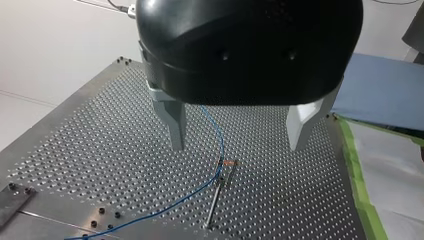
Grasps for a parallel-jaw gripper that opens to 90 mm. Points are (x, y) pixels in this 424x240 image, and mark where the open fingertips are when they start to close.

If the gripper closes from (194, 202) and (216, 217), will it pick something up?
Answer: No

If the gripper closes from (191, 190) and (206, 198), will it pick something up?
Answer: No

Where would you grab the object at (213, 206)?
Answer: [[208, 195], [222, 204]]

